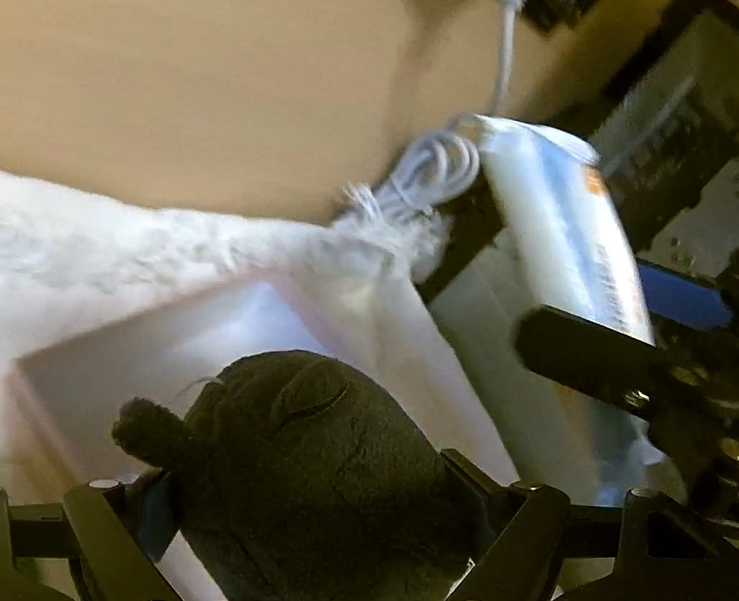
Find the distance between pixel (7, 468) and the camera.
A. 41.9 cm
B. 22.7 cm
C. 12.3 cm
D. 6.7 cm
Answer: B
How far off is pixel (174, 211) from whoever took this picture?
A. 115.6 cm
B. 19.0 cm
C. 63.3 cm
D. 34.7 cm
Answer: D
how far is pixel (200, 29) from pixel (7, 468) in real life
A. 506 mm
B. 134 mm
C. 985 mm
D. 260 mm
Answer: D
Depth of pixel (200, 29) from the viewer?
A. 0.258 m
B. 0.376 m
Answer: A
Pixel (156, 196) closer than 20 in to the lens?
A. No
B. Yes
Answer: B
